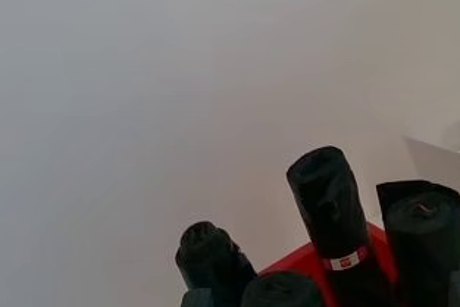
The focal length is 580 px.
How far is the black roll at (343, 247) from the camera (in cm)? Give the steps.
Actual size ~ 3.8 cm
Edges: (321, 256), (369, 238)
Size in the image = sqrt((369 - 321)**2 + (256 - 238)**2) = 51 px
Depth = focal length * actual size / size in the image = 580 * 3.8 / 51 = 43.2 cm
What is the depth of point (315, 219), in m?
0.402
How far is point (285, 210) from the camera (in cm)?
58.5
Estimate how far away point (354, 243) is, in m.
0.418
